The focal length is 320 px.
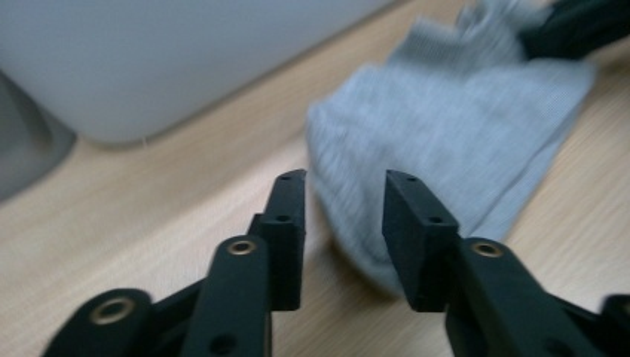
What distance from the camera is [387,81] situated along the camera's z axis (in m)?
0.156

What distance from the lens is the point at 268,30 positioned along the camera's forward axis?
149 millimetres

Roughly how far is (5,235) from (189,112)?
0.288ft

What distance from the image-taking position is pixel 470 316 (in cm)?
6.4

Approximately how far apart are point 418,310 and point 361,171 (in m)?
0.052

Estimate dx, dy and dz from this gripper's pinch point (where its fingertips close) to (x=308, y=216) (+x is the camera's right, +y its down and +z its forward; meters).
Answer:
(-0.012, 0.006, 0.001)

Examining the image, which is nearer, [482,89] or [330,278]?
[330,278]

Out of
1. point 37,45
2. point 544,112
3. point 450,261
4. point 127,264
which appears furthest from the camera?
point 544,112

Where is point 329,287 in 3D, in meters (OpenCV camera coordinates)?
(0.005, 0.039, 0.115)

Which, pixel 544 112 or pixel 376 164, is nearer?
pixel 376 164

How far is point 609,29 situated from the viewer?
6.36 inches

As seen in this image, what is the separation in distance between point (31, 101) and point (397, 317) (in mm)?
206

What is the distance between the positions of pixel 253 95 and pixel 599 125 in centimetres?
17.2

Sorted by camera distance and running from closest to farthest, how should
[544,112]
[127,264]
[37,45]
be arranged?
[37,45] → [127,264] → [544,112]

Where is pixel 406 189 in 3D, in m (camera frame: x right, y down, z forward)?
(0.024, 0.003, 0.085)

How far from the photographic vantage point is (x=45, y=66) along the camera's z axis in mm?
108

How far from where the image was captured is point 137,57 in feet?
0.389

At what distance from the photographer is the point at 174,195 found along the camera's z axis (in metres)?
0.138

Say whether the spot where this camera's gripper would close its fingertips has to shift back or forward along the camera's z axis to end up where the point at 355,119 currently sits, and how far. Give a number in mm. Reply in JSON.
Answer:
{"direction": "forward", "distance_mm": 21}

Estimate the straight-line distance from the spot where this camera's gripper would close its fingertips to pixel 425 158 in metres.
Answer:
0.037

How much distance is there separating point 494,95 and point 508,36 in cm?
5.0

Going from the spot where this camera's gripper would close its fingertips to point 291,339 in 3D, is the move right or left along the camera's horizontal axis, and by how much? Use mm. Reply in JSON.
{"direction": "left", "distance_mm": 17}

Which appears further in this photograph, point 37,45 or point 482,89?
point 482,89

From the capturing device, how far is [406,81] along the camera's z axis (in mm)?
159

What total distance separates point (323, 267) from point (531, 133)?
10.4 cm

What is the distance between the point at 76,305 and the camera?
0.372ft

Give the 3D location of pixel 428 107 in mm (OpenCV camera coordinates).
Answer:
(51, -32, 144)
